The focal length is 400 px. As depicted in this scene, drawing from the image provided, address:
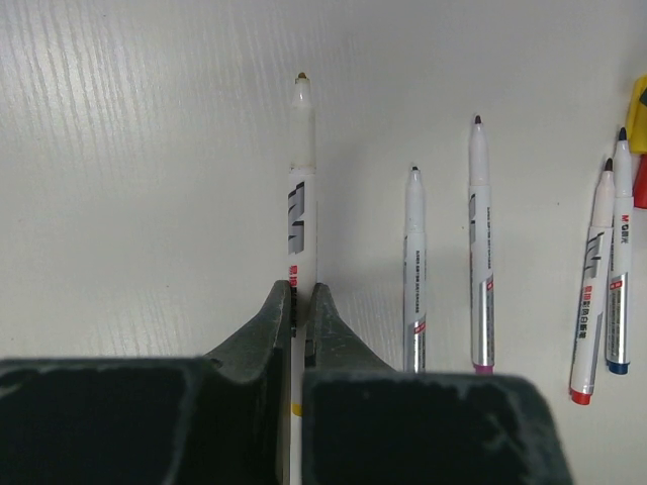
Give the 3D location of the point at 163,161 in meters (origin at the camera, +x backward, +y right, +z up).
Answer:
(-0.169, -0.068, 0.036)

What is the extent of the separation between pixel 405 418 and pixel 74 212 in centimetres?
17.7

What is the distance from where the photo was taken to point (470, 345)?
0.209 m

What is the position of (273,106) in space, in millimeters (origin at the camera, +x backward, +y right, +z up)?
(-174, -22, 61)

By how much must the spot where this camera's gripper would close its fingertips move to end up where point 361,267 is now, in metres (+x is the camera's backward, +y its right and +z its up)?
(-0.042, 0.018, 0.008)

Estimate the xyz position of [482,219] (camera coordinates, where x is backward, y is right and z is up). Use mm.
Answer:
(-193, 79, 12)

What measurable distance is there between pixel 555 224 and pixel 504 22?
0.104 meters

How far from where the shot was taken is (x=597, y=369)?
0.225m

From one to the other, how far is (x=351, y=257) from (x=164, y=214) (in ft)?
0.285

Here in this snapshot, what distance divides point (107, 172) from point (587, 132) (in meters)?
0.233

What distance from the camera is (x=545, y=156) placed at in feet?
0.657

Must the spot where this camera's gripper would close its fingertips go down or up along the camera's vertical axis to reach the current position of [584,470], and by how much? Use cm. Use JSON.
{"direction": "down", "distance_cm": 11.7}

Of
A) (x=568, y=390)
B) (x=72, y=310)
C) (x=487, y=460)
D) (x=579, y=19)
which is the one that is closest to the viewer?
(x=487, y=460)

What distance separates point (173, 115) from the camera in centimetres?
16.7

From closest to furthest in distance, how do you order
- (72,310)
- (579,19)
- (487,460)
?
(487,460) → (72,310) → (579,19)

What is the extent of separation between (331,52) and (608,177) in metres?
0.157

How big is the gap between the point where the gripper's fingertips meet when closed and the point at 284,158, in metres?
0.067

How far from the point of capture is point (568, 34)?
0.634 ft

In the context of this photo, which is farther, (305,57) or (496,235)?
(496,235)

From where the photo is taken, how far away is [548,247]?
0.683 feet

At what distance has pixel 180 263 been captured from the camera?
176 mm

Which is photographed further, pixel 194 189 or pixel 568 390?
pixel 568 390

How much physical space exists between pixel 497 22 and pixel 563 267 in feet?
0.424

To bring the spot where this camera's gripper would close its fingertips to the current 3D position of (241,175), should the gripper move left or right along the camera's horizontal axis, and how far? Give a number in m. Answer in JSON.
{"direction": "left", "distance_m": 0.037}

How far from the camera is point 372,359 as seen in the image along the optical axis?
0.079 m

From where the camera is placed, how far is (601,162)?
0.206 metres

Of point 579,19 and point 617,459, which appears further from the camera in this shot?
point 617,459
